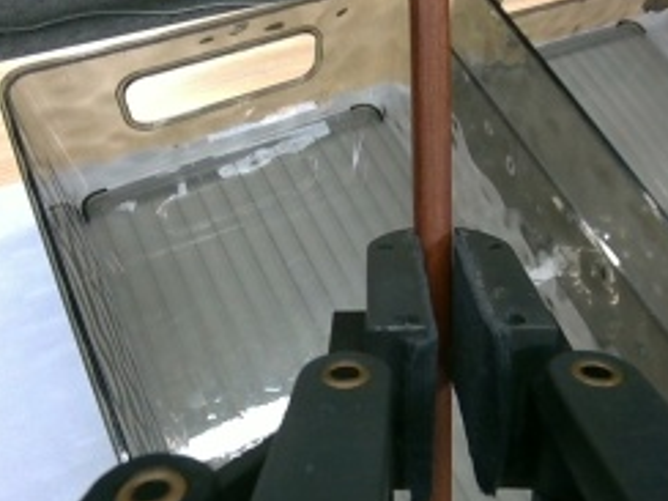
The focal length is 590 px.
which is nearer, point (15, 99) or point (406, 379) point (406, 379)
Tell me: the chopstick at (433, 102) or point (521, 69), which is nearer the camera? chopstick at (433, 102)
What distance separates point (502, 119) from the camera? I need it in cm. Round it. 21
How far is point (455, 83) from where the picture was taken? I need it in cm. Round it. 23
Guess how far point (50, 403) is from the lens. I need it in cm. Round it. 23
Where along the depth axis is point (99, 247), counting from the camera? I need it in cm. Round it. 26
